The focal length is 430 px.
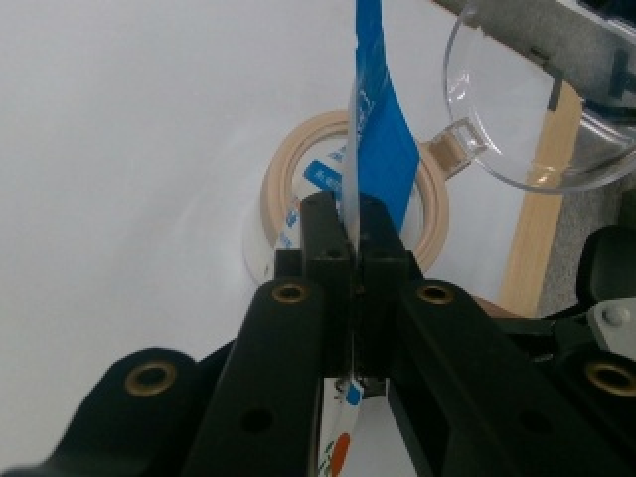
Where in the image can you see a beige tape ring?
[281, 195]

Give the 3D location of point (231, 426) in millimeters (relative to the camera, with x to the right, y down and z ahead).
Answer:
(-10, 22, 50)

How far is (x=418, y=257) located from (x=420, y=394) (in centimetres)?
10.9

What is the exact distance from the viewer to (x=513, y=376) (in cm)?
5.7

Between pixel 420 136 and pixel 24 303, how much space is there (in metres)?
0.266

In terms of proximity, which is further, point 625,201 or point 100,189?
point 625,201

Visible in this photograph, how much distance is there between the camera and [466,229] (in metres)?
0.301

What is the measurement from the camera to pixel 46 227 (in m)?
0.227

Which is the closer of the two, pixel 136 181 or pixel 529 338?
pixel 529 338

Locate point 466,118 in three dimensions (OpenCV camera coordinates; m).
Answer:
(0.061, -0.050, 0.179)

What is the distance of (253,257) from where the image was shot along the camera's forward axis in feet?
0.785

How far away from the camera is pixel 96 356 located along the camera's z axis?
219mm

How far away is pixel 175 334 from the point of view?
233mm

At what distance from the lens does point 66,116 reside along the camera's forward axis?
243 mm

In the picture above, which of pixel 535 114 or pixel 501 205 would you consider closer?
pixel 501 205

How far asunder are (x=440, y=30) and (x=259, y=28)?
14.5cm

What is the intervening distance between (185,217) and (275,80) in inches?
4.38

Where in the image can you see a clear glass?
(575, 98)

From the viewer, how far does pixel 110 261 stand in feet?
0.761
